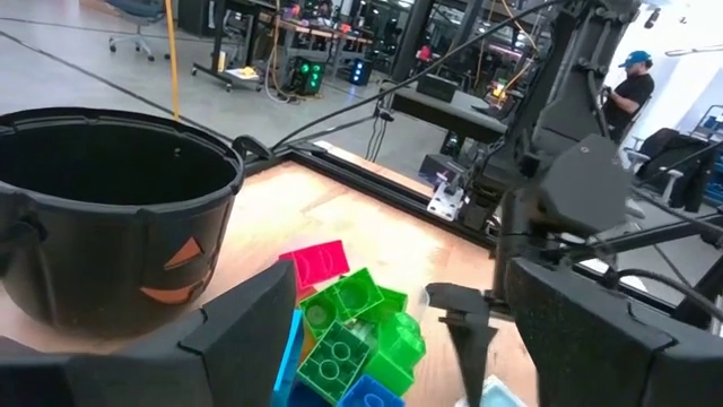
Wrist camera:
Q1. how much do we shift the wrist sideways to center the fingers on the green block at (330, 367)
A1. left 32 mm

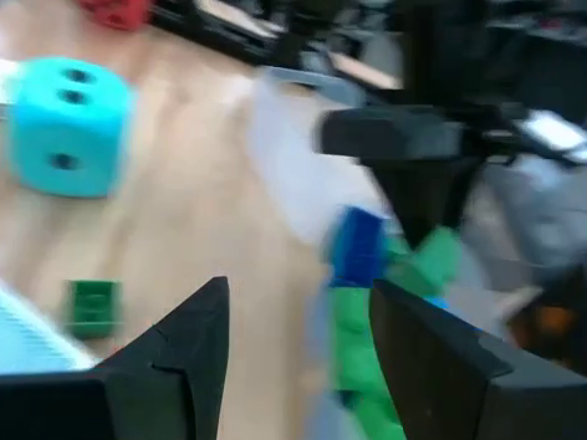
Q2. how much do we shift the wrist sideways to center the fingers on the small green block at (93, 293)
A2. left 124 mm

